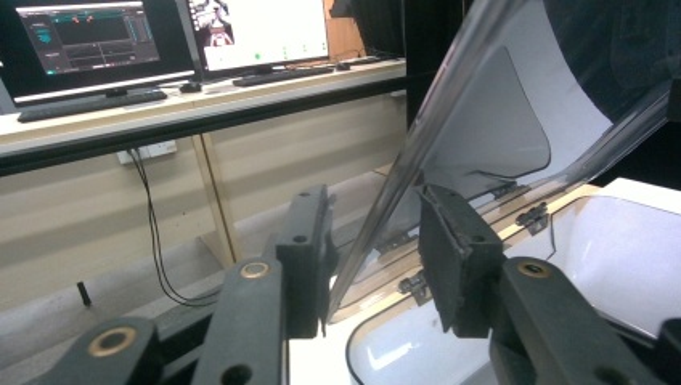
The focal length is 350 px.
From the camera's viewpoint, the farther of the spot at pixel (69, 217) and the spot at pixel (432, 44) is the spot at pixel (432, 44).
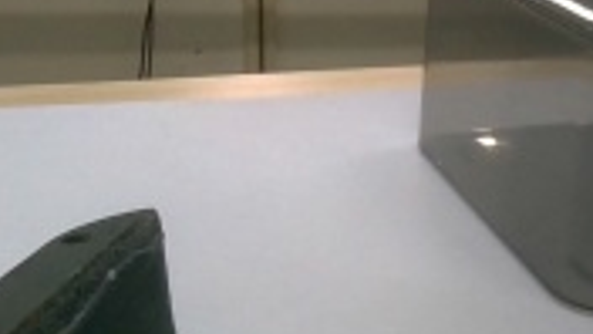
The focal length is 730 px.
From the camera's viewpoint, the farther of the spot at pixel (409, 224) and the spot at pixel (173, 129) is the spot at pixel (173, 129).
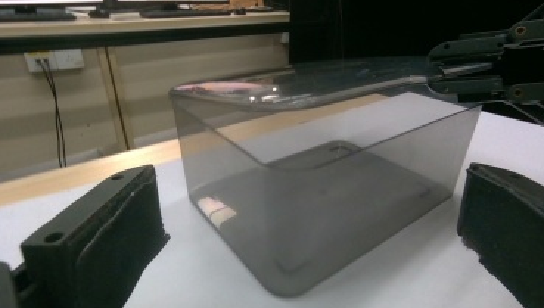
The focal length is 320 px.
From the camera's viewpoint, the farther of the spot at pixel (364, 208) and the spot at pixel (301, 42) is the spot at pixel (301, 42).
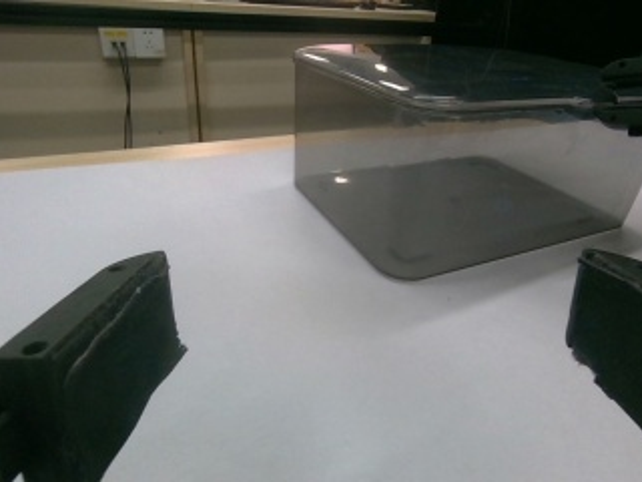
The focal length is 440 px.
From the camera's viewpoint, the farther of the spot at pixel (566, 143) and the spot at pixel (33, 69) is the spot at pixel (33, 69).
